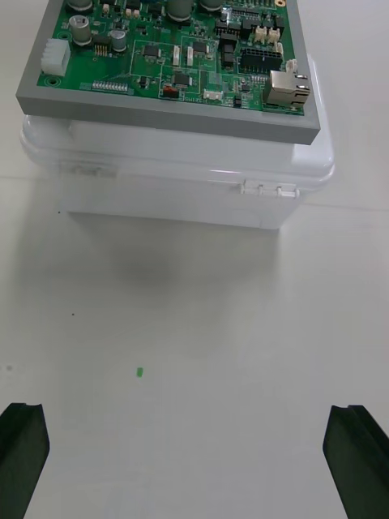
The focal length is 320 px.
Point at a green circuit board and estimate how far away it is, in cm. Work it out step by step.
Position in the image: (150, 58)
Opposite edges: (54, 32), (294, 58)
Size in pixels = sqrt((294 - 54)**2 + (58 - 32)**2) = 241 px
Physical size ~ 17.0 cm
Depth = focal length * physical size / size in pixels = 320 * 17.0 / 241 = 22.6 cm
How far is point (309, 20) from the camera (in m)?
0.531
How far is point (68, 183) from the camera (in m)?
0.277
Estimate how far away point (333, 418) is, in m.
0.092
